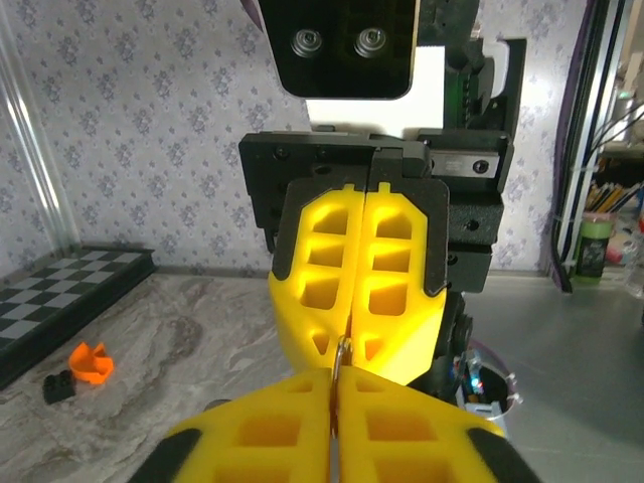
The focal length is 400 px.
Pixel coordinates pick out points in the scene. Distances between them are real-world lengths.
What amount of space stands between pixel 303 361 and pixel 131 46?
0.789m

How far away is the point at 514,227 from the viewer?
721mm

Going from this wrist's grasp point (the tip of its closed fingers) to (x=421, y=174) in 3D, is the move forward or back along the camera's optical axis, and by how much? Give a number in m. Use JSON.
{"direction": "forward", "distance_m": 0.037}

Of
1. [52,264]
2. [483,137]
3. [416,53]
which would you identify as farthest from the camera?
[52,264]

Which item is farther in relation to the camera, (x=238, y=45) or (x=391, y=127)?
(x=238, y=45)

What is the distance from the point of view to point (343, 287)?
11.0cm

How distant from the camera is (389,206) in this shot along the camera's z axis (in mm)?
123

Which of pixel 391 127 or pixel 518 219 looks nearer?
pixel 391 127

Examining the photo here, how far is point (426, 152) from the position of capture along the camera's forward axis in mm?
141

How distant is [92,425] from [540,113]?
2.554 feet

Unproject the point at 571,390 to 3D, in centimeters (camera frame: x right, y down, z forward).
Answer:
(29.9, 18.2, 47.8)

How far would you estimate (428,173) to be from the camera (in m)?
0.133

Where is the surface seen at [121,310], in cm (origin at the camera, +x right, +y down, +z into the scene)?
(-35.7, 11.8, 68.1)

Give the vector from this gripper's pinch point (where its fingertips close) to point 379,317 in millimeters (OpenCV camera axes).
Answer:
(13, -15, 13)

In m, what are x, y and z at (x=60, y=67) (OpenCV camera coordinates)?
(-0.503, -0.329, 0.737)

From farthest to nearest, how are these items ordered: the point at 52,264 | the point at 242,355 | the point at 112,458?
1. the point at 52,264
2. the point at 242,355
3. the point at 112,458

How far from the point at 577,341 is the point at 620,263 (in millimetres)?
267

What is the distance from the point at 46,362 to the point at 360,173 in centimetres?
63.0

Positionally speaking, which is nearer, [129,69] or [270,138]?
[270,138]

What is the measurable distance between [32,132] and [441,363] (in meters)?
0.865

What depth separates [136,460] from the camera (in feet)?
1.369

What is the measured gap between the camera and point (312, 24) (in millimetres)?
111

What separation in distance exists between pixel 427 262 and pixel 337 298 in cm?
2.8

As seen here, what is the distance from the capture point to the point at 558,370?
0.509 m

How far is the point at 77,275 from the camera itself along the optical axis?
721mm

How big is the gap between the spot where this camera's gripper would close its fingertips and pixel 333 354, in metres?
0.011

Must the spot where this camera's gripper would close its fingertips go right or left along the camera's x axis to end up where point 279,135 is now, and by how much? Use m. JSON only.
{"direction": "left", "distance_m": 0.019}
